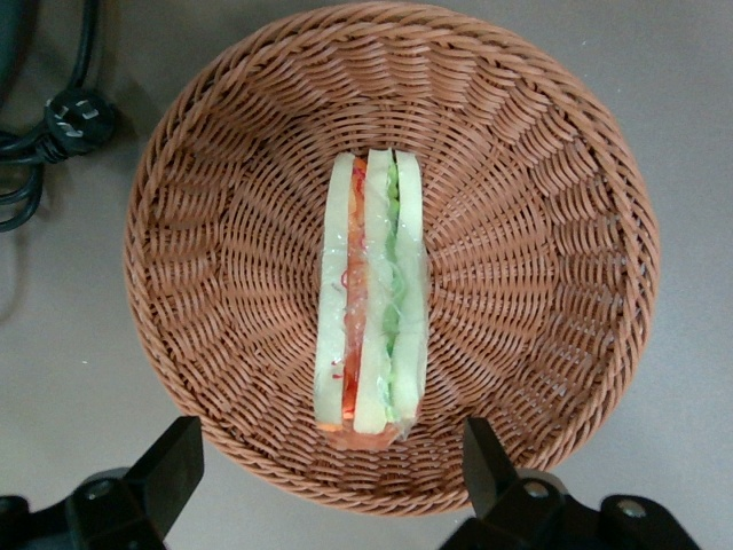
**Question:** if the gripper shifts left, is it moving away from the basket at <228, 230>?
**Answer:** No

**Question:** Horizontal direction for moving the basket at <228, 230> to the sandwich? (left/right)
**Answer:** Right

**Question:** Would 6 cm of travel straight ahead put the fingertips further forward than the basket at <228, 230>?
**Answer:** No

